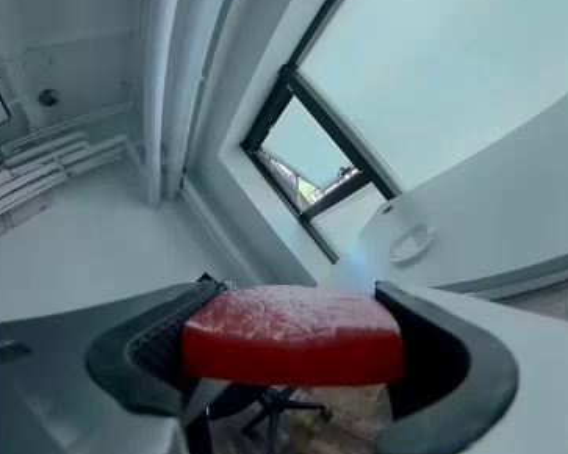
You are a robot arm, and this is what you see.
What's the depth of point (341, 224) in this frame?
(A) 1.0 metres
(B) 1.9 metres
B
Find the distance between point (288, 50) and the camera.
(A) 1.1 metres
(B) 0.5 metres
A
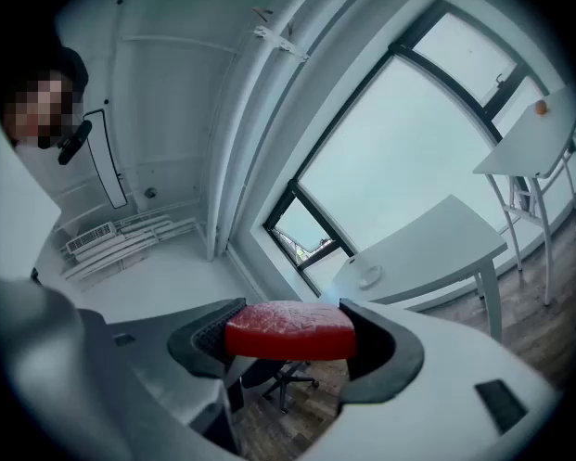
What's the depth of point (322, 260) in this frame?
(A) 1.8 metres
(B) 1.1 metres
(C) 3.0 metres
A
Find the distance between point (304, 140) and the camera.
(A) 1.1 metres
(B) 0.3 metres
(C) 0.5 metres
A
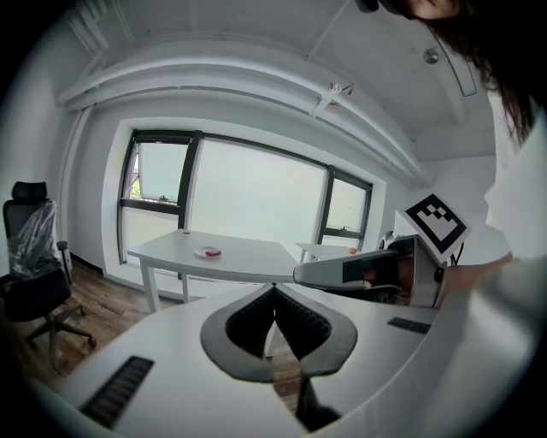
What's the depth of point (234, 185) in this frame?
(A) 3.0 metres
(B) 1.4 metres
B
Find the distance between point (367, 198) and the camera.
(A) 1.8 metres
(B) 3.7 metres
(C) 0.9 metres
A
